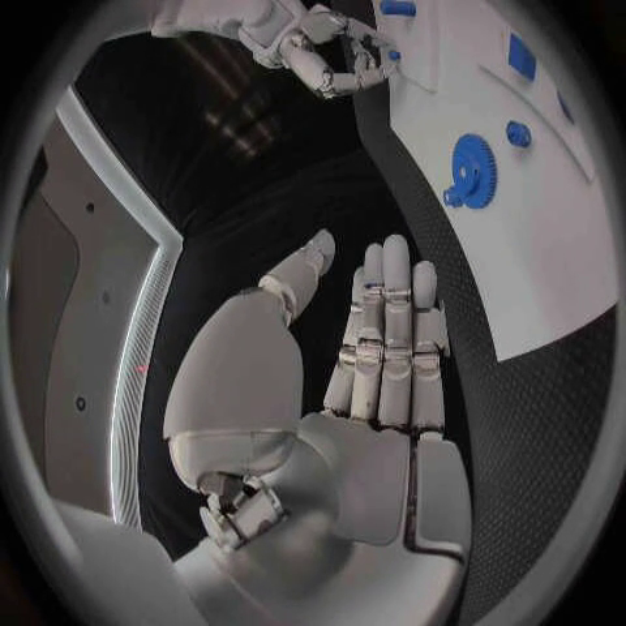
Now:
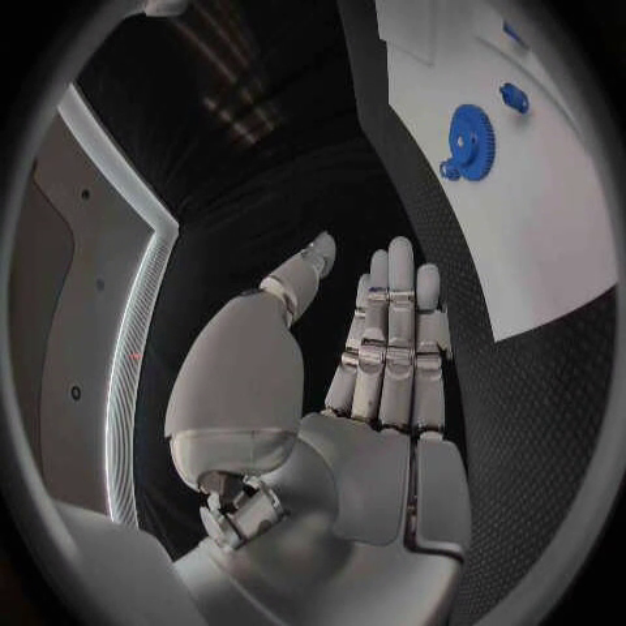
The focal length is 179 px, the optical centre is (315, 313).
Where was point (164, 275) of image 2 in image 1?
[169, 289]
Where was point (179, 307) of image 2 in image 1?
[184, 320]
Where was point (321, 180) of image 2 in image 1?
[323, 194]
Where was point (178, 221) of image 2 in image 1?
[182, 234]
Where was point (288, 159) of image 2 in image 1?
[290, 174]
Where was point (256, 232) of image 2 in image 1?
[260, 246]
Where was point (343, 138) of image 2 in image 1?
[343, 152]
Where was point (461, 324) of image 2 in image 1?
[462, 333]
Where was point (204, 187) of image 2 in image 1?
[207, 201]
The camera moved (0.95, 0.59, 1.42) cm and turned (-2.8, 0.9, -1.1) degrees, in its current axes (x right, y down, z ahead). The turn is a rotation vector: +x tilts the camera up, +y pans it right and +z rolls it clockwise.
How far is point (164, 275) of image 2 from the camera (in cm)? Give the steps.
Same point in image 1: (169, 289)
Lens distortion: too large to triangulate
Depth by eye ≈ 133.8 cm
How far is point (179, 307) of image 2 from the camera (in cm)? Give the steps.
Same point in image 1: (184, 320)
Lens distortion: too large to triangulate
Depth by eye ≈ 116.7 cm
